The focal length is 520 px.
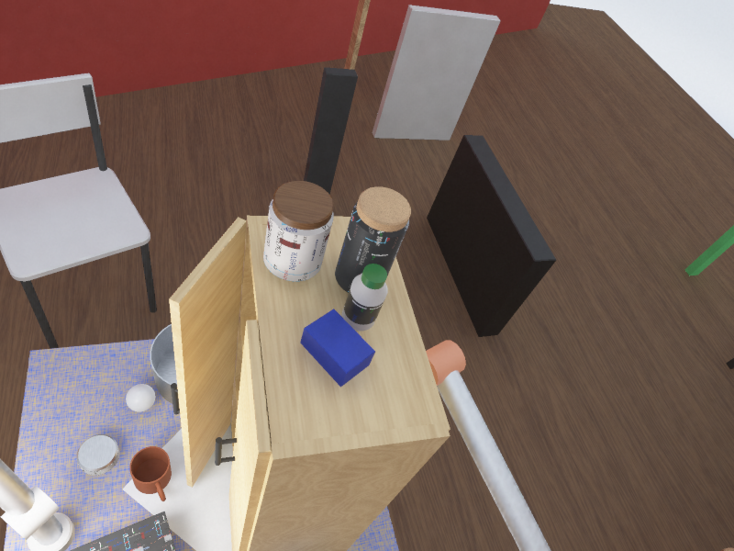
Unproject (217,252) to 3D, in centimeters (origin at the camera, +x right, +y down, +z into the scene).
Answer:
(-20.5, -3.2, 72.0)

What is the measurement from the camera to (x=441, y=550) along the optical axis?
6.116 ft

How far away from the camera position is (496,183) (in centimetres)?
233.2

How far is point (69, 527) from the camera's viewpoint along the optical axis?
3.554ft

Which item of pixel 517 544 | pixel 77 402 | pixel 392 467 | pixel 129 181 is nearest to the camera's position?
pixel 392 467

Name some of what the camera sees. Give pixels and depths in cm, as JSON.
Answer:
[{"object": "bottle", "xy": [365, 297], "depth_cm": 64.1}, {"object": "mug", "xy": [150, 470], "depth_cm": 121.5}, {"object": "block", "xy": [337, 347], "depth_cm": 62.6}, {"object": "jar", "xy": [297, 230], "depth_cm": 64.0}]

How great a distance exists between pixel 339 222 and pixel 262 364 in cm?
27.1

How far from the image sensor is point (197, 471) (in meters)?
1.195

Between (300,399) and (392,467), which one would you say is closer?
(300,399)

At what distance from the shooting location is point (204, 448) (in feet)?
3.792

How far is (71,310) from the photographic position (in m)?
2.107

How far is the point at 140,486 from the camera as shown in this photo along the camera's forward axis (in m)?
1.148

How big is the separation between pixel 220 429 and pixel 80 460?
30.5 cm

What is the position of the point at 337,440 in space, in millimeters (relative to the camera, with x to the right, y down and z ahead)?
(-34, 186, 592)

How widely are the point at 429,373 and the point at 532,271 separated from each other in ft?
5.174

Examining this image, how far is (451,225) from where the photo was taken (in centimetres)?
268.0

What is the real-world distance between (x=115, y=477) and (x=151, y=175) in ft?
6.034

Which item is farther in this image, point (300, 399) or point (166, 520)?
point (166, 520)
